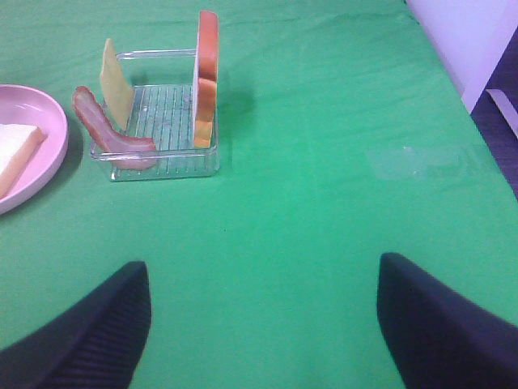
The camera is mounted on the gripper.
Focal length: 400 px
**Please report the distance between the fingertips and the bacon strip at column 110, row 141. Reply in plain English.**
Distance from the claw tips to the bacon strip at column 110, row 141 is estimated at 0.379 m.

**how far do I still have to push forward to be even with the cheese slice at column 20, row 139
Reply in plain English.**
The axial distance from the jaws to the cheese slice at column 20, row 139 is 0.359 m.

**How far apart sideways are the gripper tips and the cheese slice at column 20, row 139, and in what direction? Reply in plain English.**
Laterally, the cheese slice at column 20, row 139 lies away from the gripper tips by 0.266 m to the left.

